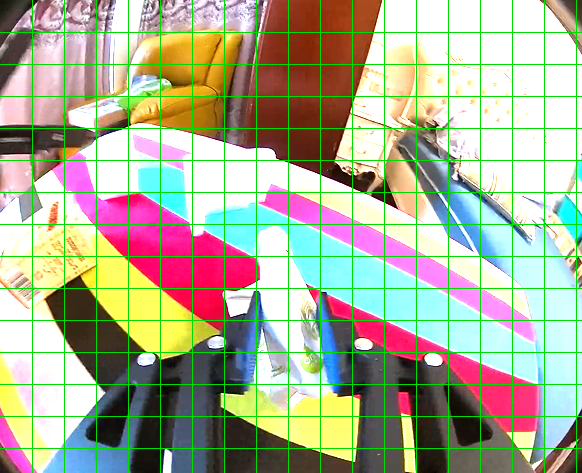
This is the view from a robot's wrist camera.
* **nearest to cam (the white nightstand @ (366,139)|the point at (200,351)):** point at (200,351)
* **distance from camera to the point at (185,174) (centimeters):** 17.0
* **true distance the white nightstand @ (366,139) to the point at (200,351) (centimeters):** 147.5
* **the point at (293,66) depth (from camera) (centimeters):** 44.9
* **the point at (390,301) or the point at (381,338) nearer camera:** point at (381,338)
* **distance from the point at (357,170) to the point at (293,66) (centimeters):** 108.9
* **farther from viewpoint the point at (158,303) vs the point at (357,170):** point at (357,170)
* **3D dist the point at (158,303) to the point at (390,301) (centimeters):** 17.9
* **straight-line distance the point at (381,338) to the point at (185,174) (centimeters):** 19.7
